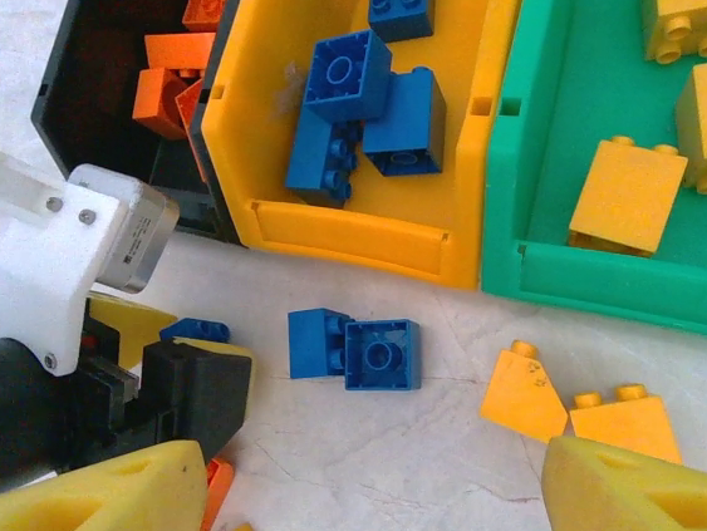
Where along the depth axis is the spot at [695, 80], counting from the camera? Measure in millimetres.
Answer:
Its depth is about 184 millimetres.
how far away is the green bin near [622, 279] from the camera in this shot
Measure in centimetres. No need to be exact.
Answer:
Somewhere near 17 centimetres.
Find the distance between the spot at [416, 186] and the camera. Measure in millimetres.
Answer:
Roughly 253 millimetres from the viewpoint.
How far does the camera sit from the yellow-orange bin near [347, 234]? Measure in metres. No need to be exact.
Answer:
The camera is 0.22 metres from the yellow-orange bin near [347, 234].
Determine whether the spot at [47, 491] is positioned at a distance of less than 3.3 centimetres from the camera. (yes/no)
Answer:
No
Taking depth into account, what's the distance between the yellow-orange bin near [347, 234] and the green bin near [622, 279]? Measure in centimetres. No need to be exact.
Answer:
It comes to 11 centimetres.
